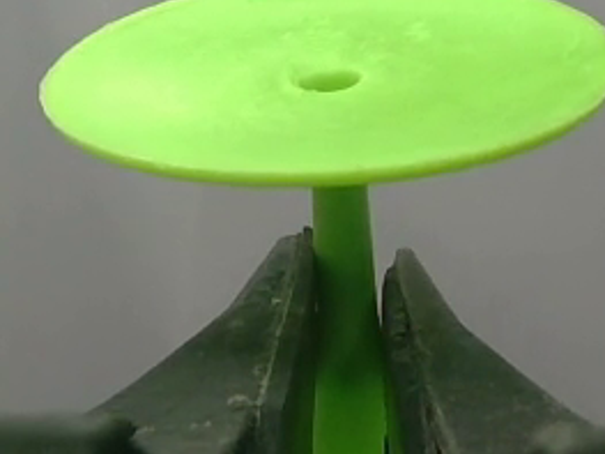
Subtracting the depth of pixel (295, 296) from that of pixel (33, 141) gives 71.9 centimetres.
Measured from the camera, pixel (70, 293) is 87.4 centimetres away.
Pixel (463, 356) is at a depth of 9.7 centimetres.
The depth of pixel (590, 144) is 70.5 centimetres.
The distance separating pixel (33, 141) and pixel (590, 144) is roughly 49.3 centimetres.
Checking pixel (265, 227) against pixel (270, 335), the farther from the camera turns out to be pixel (265, 227).
